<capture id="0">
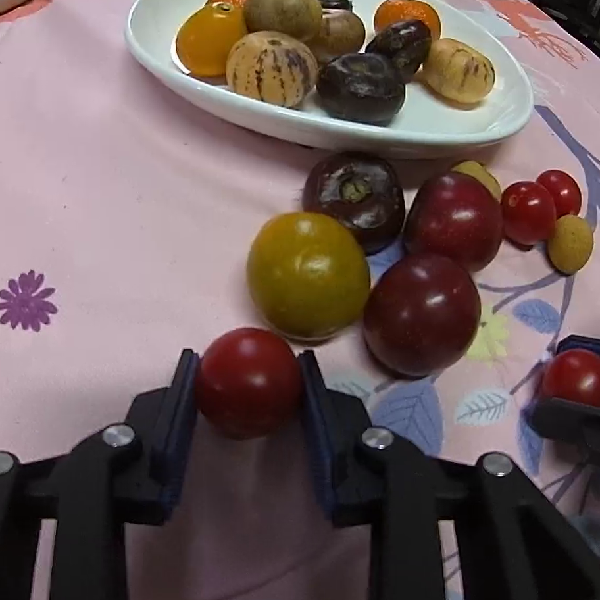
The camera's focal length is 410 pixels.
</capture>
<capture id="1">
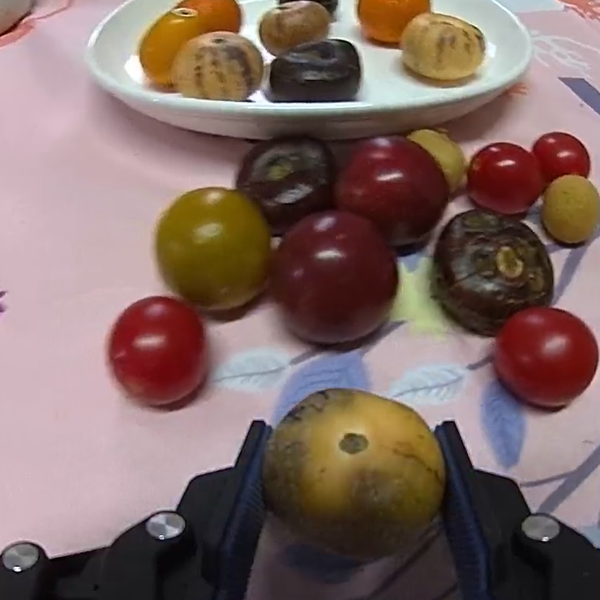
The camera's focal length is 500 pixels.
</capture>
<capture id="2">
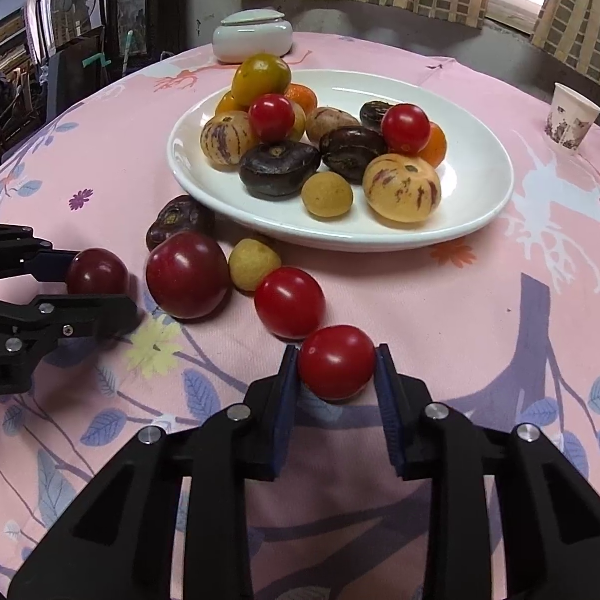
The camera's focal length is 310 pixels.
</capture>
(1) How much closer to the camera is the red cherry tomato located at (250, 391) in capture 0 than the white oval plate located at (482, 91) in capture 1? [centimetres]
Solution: 9.3 centimeters.
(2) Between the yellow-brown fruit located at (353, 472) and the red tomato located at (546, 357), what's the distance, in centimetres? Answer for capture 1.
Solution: 6.9 centimeters.
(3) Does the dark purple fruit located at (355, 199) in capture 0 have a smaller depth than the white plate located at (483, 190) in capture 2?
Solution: Yes.
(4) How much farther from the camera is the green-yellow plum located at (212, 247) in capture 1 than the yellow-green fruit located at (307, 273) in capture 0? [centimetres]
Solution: 2.9 centimeters.
